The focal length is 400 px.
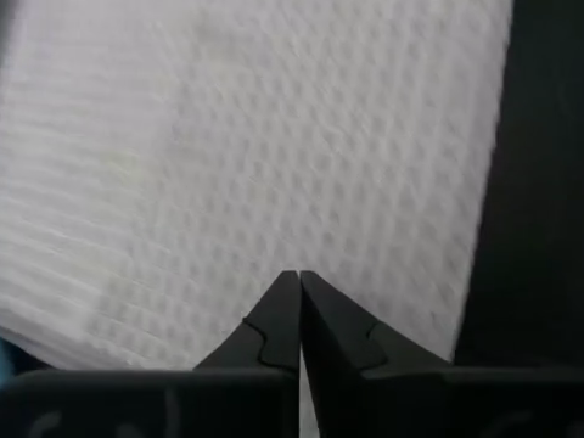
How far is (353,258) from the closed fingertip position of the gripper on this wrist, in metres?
0.020

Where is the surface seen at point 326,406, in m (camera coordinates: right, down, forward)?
(0.007, 0.037, 0.078)

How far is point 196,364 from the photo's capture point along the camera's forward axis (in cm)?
12.6

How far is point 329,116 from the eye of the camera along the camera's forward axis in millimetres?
126

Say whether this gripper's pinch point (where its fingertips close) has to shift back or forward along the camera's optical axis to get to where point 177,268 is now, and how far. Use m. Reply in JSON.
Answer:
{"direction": "forward", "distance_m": 0.023}

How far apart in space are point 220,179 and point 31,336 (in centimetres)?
9.3

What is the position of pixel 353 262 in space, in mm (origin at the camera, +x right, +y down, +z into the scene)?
(18, 13, 119)

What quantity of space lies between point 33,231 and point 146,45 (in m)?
0.088

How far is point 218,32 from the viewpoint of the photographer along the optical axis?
142 mm

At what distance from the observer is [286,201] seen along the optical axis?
126 millimetres

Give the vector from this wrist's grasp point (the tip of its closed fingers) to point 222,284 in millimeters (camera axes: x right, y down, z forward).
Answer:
(-25, 1, 18)

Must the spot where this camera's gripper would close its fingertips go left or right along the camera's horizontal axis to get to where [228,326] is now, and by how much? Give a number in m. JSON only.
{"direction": "left", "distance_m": 0.023}

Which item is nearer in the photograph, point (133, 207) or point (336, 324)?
point (336, 324)

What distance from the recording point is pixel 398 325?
114mm

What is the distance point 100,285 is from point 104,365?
2.8 cm

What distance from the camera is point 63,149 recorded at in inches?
6.06

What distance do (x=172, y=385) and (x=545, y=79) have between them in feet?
0.414

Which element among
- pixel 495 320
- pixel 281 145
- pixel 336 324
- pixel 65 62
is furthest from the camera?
pixel 65 62

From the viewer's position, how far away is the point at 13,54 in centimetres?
17.1

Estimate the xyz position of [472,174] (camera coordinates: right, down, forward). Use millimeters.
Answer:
(51, -13, 115)

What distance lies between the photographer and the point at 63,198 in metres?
0.150

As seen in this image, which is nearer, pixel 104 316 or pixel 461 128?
pixel 461 128

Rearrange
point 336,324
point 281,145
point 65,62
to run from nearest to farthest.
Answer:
point 336,324, point 281,145, point 65,62

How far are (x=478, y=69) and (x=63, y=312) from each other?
16.3 centimetres

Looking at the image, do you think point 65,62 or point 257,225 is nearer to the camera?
point 257,225

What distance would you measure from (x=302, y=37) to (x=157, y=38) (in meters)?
0.059

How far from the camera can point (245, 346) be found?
64mm
